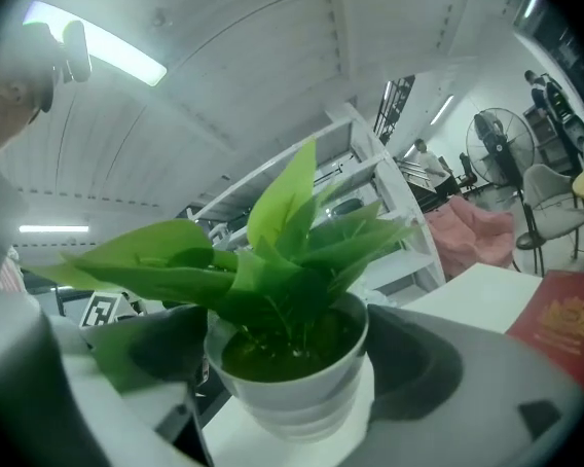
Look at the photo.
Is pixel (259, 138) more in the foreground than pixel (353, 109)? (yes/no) no
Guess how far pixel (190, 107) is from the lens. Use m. 1.19 m
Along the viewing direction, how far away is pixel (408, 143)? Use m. 3.90 m
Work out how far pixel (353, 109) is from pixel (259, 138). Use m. 1.42 m
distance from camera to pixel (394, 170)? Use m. 0.97 m
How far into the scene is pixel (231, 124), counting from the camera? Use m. 1.70 m
